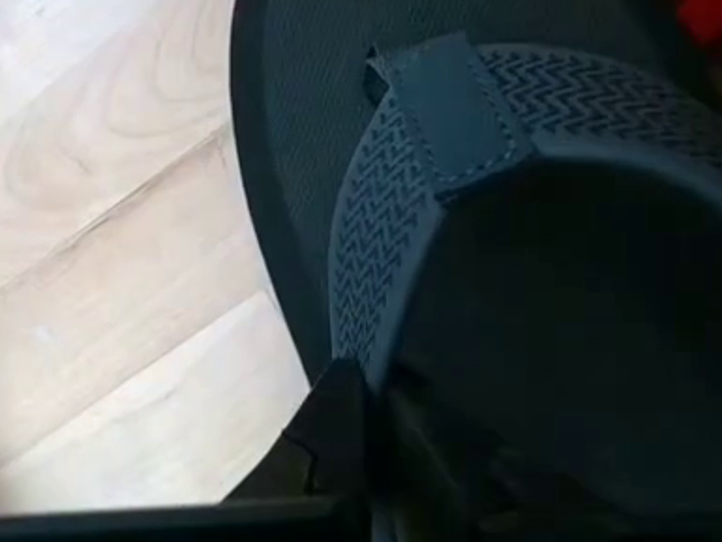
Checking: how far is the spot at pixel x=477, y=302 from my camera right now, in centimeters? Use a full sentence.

From the look of it, the spot at pixel x=477, y=302 is 12.7 cm from the camera.

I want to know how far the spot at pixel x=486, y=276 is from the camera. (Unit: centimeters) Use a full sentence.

From the viewpoint of this photo, the spot at pixel x=486, y=276 is 12.8 cm away.

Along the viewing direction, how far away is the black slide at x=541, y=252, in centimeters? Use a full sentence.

The distance from the camera to the black slide at x=541, y=252 is 12.9 cm.

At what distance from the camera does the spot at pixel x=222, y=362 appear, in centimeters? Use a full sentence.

The distance between the lens and the spot at pixel x=222, y=362 is 16.6 cm.

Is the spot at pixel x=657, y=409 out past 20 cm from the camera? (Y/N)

N

